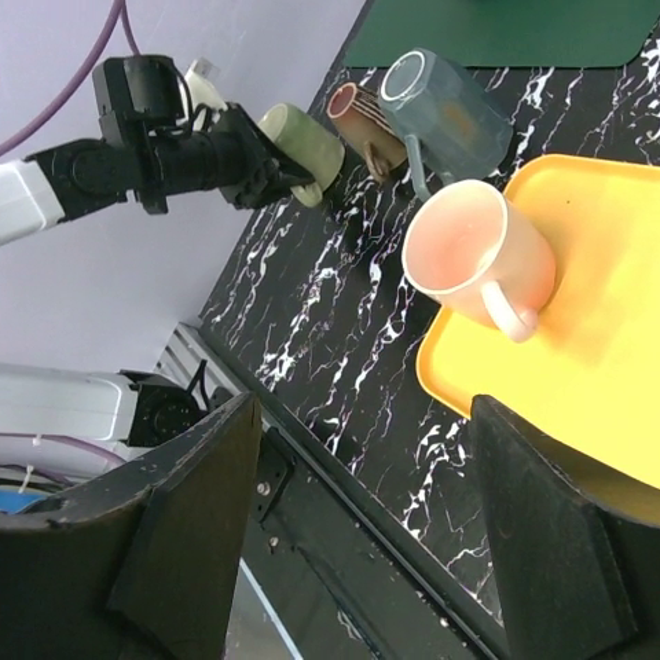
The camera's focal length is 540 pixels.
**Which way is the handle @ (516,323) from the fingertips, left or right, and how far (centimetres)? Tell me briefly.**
The left/right gap between the gripper fingers and the handle @ (516,323) measures 9.3 centimetres right.

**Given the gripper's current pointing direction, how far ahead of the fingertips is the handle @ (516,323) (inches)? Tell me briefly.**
Along the tool axis, the handle @ (516,323) sits beyond the tool tip by 5.5 inches.

